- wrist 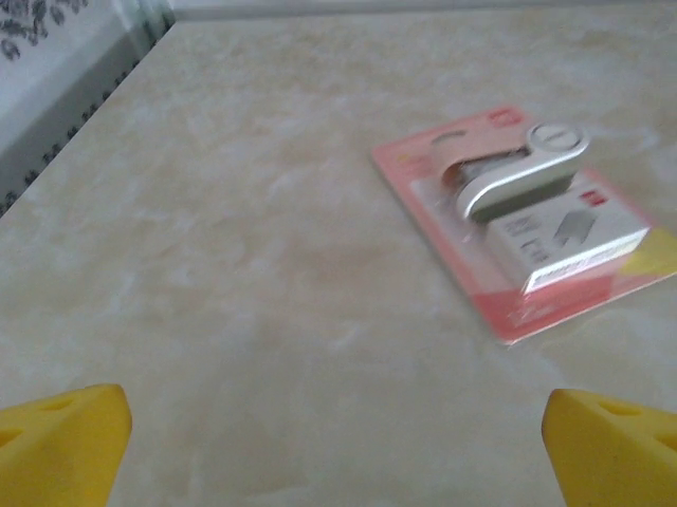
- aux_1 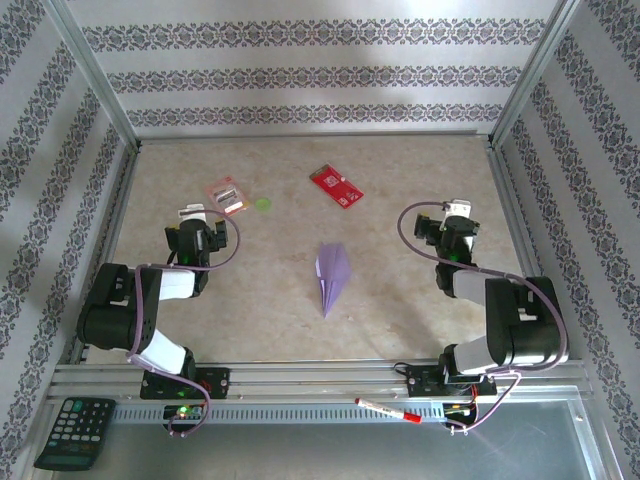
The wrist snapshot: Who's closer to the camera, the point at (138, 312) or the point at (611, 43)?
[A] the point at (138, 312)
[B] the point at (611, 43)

A

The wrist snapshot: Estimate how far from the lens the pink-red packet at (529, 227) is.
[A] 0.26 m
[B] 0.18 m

B

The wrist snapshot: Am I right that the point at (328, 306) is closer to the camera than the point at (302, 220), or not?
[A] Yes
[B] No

A

